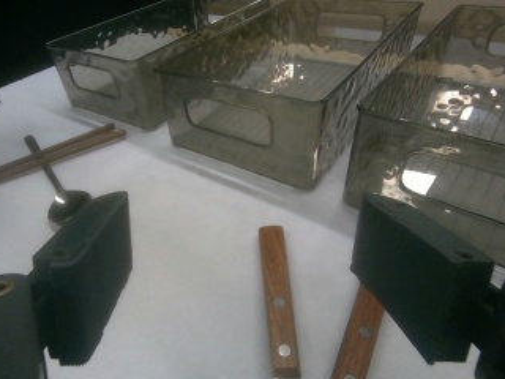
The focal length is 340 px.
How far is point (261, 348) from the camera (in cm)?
18.1
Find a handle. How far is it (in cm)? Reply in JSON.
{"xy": [284, 354], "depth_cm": 16.3}
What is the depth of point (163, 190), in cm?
29.0
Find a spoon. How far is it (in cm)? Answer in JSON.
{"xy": [70, 199], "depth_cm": 26.9}
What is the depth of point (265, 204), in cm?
26.3
